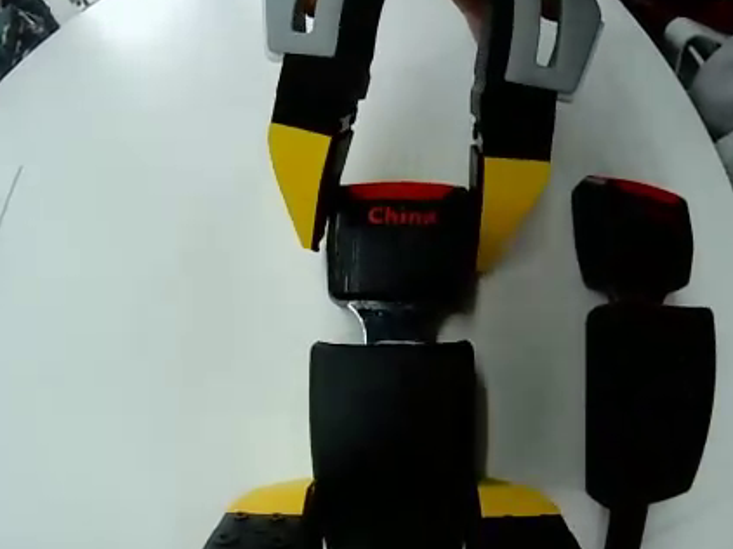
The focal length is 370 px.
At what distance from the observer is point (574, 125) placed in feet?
0.524

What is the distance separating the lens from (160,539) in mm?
119

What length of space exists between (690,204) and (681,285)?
0.238 feet

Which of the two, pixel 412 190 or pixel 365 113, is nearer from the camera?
pixel 412 190

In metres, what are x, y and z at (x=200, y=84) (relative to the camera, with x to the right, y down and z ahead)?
(-0.109, -0.125, 0.200)

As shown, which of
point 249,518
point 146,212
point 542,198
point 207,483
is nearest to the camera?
point 249,518

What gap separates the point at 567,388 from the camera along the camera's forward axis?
0.403ft

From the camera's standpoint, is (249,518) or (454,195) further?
(454,195)

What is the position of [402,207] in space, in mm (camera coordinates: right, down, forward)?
(12, -22, 121)

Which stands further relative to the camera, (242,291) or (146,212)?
(146,212)

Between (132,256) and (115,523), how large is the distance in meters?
0.140

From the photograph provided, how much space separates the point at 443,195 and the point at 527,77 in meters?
0.049

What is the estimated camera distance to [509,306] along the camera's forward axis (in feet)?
0.445

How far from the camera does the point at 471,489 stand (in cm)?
9.0

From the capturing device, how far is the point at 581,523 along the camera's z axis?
10.4cm

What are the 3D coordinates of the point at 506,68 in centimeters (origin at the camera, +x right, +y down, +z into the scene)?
(3.8, -5.9, 8.7)

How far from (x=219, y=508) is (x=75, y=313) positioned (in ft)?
0.438

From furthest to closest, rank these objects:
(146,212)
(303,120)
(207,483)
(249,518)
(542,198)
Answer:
(146,212) > (542,198) > (207,483) > (303,120) > (249,518)

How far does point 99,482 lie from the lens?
12.9 centimetres

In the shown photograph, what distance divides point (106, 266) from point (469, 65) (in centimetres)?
22.8

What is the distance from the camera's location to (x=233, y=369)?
140 millimetres

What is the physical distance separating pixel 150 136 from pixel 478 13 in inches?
7.69

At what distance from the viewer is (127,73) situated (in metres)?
0.225
